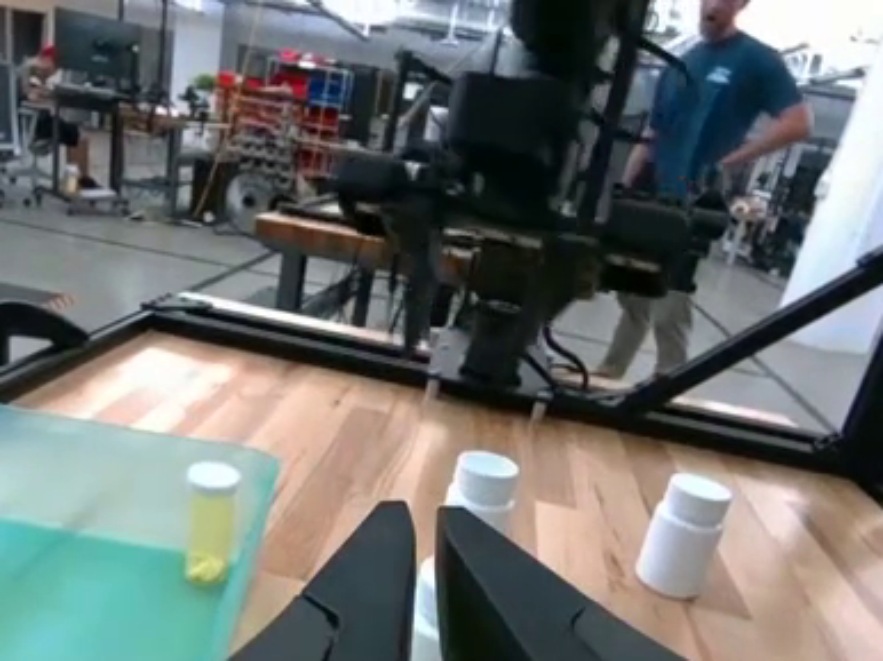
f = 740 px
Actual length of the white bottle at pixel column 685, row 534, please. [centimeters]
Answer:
Based on the photo, the length of the white bottle at pixel column 685, row 534 is estimated at 7.7cm.
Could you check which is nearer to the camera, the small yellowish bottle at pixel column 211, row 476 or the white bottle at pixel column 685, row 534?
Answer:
Of the white bottle at pixel column 685, row 534 and the small yellowish bottle at pixel column 211, row 476, the one nearer the lens is the small yellowish bottle.
